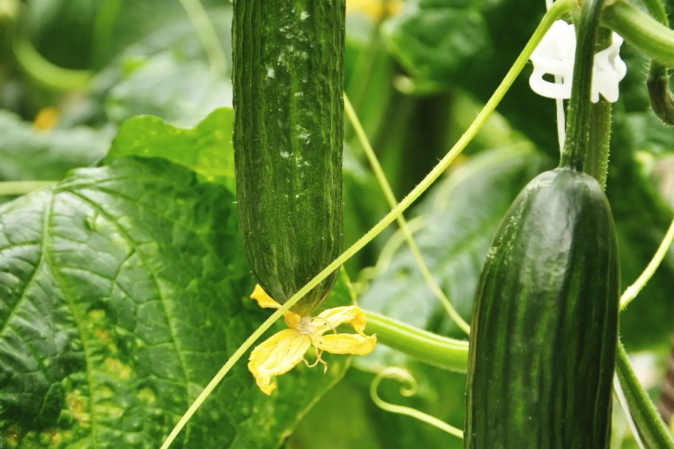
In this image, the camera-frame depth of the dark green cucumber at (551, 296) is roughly 31.5 centimeters.
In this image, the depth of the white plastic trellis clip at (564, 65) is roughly 35.3 centimeters.
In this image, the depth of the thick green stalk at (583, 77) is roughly 32.2 centimeters.
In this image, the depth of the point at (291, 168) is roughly 32.9 centimeters.
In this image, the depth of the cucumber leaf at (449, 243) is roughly 55.4 centimeters.
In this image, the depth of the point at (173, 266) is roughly 41.0 centimeters.
